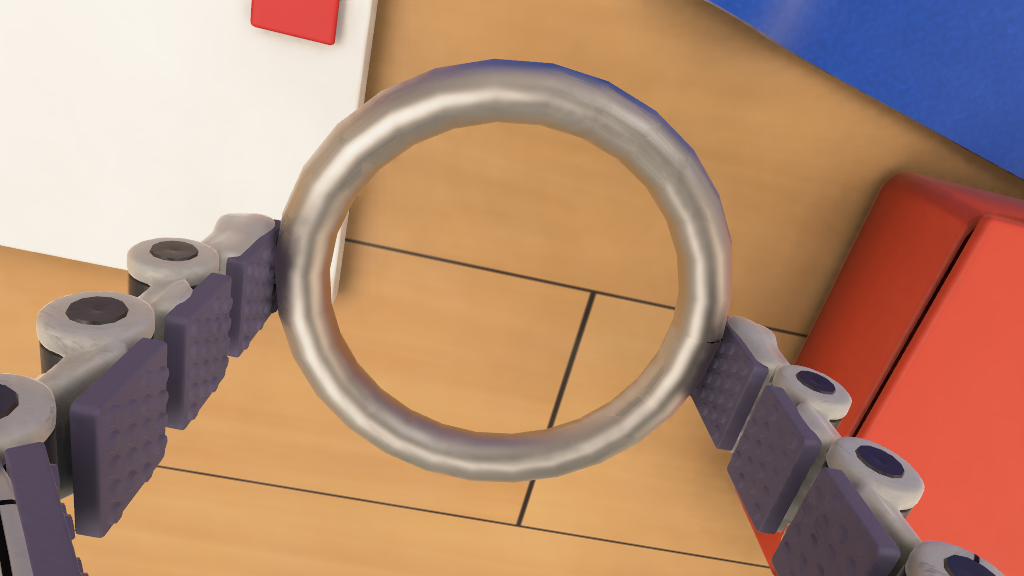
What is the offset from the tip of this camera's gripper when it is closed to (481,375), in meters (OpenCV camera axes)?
(-0.010, 0.029, 0.134)

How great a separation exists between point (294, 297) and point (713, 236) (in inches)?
3.51

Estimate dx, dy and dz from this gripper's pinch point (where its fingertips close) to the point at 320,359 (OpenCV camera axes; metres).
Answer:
(-0.040, 0.008, -0.001)

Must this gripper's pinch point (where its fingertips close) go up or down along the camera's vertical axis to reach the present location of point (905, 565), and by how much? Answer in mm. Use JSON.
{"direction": "down", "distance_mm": 31}

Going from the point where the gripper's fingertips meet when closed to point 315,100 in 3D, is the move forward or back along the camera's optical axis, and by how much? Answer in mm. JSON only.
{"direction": "forward", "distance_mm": 70}

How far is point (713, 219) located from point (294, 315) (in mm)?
91

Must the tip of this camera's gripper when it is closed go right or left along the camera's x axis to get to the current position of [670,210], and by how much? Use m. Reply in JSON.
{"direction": "right", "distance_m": 0.036}

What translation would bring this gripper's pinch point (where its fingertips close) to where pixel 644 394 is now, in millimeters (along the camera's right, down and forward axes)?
(34, 17, 6)

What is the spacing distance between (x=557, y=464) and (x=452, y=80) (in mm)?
93

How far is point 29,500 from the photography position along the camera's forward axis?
6.8cm

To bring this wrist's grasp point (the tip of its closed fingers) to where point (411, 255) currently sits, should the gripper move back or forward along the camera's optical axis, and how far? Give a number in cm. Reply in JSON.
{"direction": "forward", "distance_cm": 11.0}

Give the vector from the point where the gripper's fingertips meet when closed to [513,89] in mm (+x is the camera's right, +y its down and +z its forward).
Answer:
(3, -46, -25)

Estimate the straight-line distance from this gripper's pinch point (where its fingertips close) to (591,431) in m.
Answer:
0.036

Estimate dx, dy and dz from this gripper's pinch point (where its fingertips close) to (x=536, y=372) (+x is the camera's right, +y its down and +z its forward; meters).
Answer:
(0.013, 0.028, 0.134)

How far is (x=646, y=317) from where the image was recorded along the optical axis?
0.273 meters

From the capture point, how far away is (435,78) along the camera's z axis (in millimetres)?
125

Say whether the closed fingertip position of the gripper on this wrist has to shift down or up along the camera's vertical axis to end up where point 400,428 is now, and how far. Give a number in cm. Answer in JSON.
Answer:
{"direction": "down", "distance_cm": 2.5}

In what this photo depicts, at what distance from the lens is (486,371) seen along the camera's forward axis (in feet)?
0.928

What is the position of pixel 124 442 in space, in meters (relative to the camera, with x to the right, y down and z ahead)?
(-0.053, 0.021, 0.090)

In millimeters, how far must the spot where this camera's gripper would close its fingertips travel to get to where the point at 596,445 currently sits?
39
